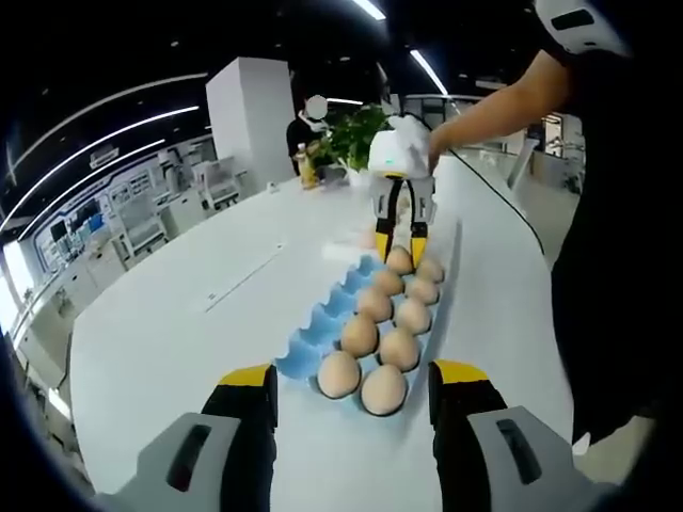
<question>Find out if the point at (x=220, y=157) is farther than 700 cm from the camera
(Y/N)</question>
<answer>N</answer>
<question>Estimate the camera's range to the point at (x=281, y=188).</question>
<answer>Its depth is about 106.0 cm.</answer>
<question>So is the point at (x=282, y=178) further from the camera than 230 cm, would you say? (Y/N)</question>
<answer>Y</answer>
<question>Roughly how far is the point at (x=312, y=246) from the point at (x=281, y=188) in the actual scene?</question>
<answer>~71.0 cm</answer>
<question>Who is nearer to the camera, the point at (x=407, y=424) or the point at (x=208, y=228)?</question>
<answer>That's the point at (x=407, y=424).</answer>
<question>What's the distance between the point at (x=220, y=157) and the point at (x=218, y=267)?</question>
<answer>Somewhere around 335.8 cm.</answer>
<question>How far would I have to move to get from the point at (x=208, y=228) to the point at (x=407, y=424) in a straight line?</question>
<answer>Around 84.8 cm, point to point.</answer>
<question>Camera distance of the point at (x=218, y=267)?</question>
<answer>The camera is 46.7 cm from the point at (x=218, y=267).</answer>
